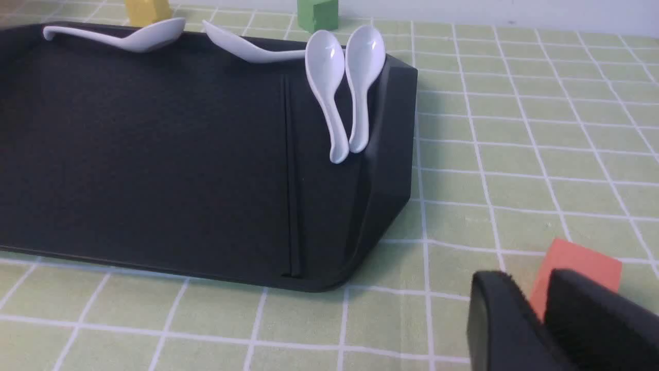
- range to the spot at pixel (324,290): 265mm
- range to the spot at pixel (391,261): 285mm
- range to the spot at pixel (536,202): 328mm
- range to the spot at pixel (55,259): 286mm
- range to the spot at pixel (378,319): 255mm
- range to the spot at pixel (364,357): 239mm
